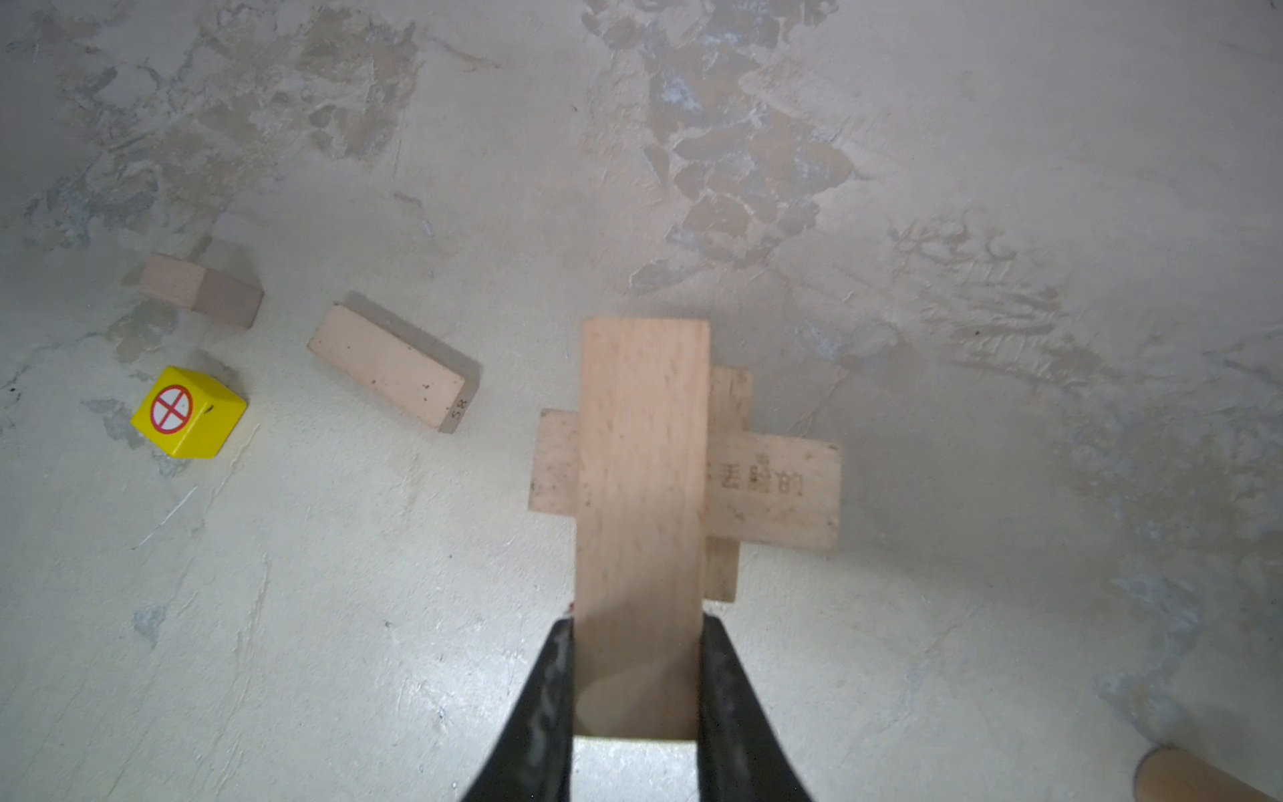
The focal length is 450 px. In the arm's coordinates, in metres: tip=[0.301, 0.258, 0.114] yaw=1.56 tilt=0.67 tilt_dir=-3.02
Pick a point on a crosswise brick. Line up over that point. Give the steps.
Crosswise brick: at (773, 496)
Going straight down, the gripper lands at: (629, 653)
Gap right in the picture: about 0.033 m
Gap up in the picture: about 0.029 m
Picture right, in the arm's axes = (cos(yaw), sin(yaw)) = (cos(1.56), sin(1.56)) = (0.011, 1.000)
Picture up, in the arm's axes = (-sin(yaw), cos(yaw)) = (-1.000, 0.011)
Move = gap right * picture right + gap up * picture up = 0.033 * (0.011, 1.000) + 0.029 * (-1.000, 0.011) = (-0.029, 0.033) m
New position = tip + move = (0.301, 0.258) + (-0.029, 0.033) = (0.272, 0.291) m
Length of the move = sqrt((-0.029)^2 + 0.033^2) = 0.044 m
Already lined up (within 0.02 m)? 0.044 >= 0.02, so no
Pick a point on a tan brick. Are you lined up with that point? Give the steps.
Tan brick: at (642, 473)
Going straight down, the gripper lands at: (629, 653)
Gap right in the picture: about 0.004 m
Gap up in the picture: about 0.034 m
Picture right, in the arm's axes = (cos(yaw), sin(yaw)) = (cos(1.56), sin(1.56)) = (0.011, 1.000)
Picture up, in the arm's axes = (-sin(yaw), cos(yaw)) = (-1.000, 0.011)
Move = gap right * picture right + gap up * picture up = 0.004 * (0.011, 1.000) + 0.034 * (-1.000, 0.011) = (-0.034, 0.004) m
New position = tip + move = (0.301, 0.258) + (-0.034, 0.004) = (0.267, 0.262) m
Length of the move = sqrt((-0.034)^2 + 0.004^2) = 0.034 m
Lined up (within 0.02 m)? 0.034 >= 0.02, so no
